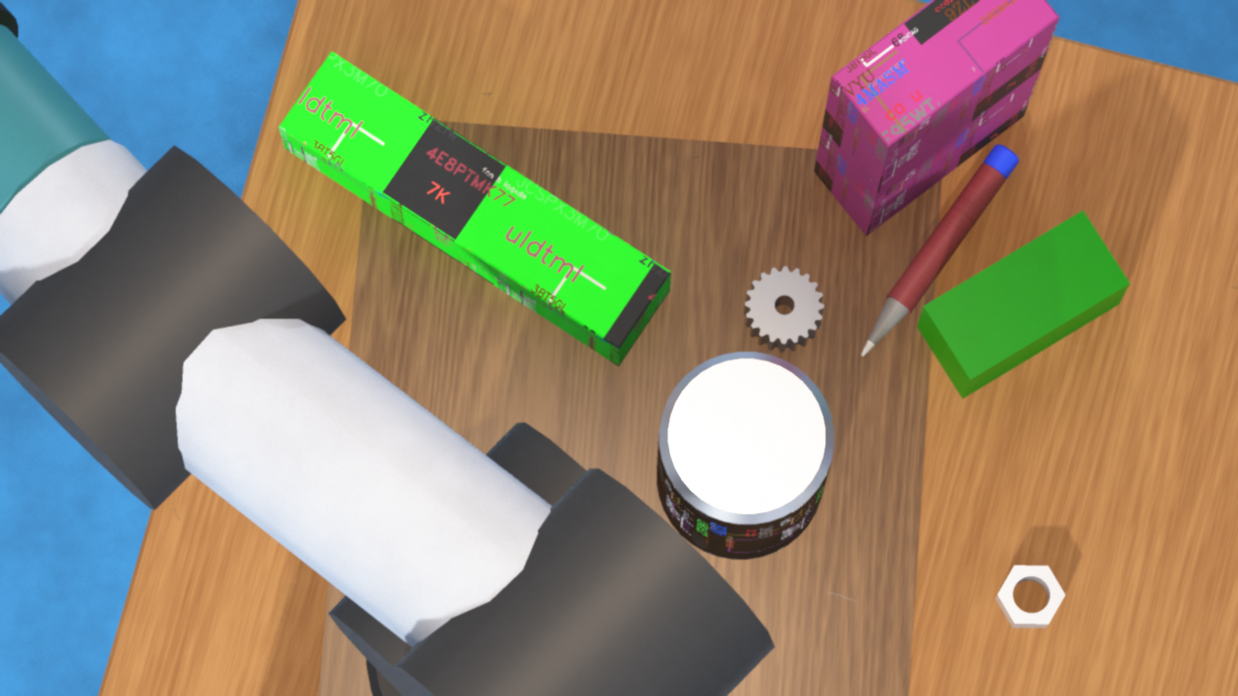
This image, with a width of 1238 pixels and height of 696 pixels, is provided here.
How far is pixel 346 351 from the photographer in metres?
1.922

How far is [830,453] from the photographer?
79.62 inches

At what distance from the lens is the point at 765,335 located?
2122mm

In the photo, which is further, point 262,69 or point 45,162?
point 262,69

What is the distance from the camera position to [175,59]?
296.1 cm

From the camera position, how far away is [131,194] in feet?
6.326

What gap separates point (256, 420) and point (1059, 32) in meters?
1.178

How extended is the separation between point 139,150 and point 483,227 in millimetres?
879

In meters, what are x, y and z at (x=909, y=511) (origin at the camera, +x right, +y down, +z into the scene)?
(0.129, 0.073, 2.126)

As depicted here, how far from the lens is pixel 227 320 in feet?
6.238

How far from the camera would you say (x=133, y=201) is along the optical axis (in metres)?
1.923

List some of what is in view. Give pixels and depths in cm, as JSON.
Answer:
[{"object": "can", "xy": [744, 454], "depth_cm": 201.9}, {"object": "gear", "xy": [787, 295], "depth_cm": 212.3}]

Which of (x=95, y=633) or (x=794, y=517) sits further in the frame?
(x=95, y=633)

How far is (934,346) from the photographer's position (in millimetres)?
2127

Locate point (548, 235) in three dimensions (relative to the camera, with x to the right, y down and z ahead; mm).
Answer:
(-31, -49, 2106)

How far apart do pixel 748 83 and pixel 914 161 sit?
5.18 inches

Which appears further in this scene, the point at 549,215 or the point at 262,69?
the point at 262,69

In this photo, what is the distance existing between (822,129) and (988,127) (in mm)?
87
